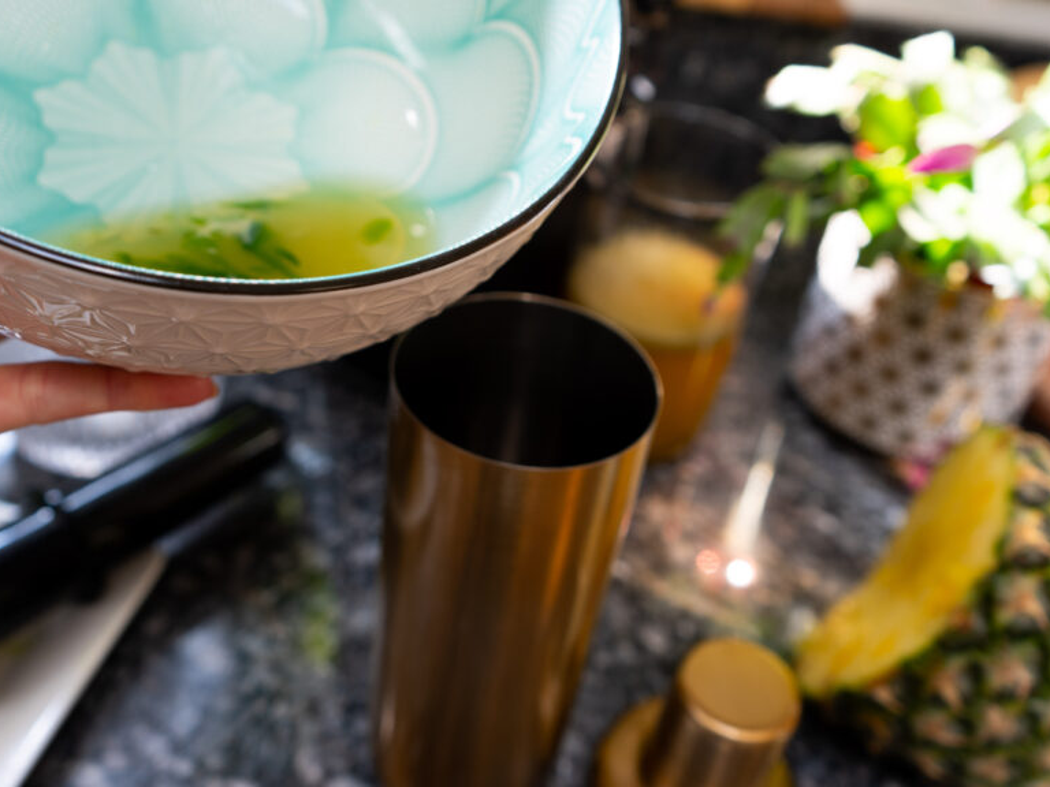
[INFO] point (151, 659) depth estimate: 49.7 centimeters
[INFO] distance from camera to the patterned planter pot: 58.1 centimeters
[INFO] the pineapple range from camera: 44.5 centimeters
